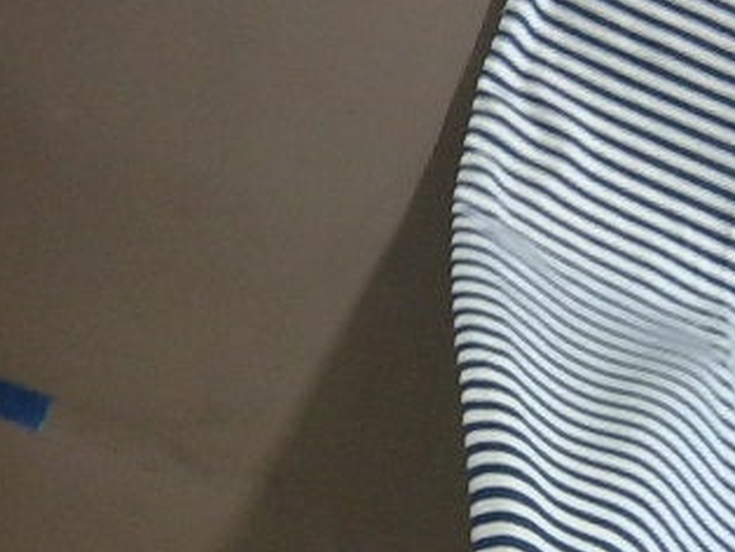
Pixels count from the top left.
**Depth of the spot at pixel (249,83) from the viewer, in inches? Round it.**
12 inches

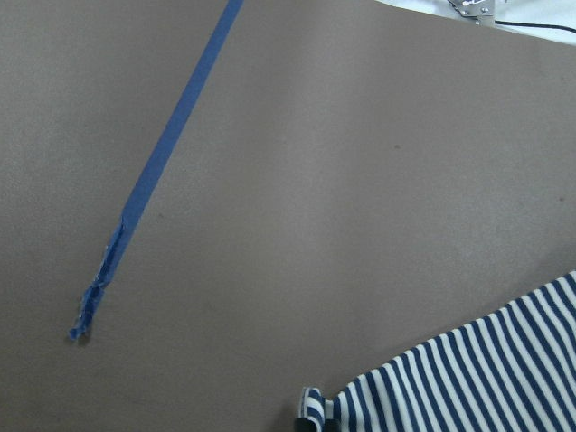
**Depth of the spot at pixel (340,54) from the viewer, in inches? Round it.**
10 inches

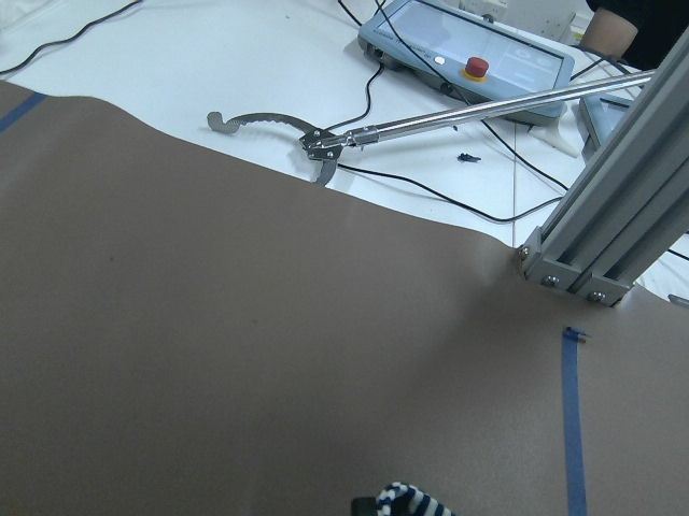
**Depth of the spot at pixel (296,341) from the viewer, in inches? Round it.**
11 inches

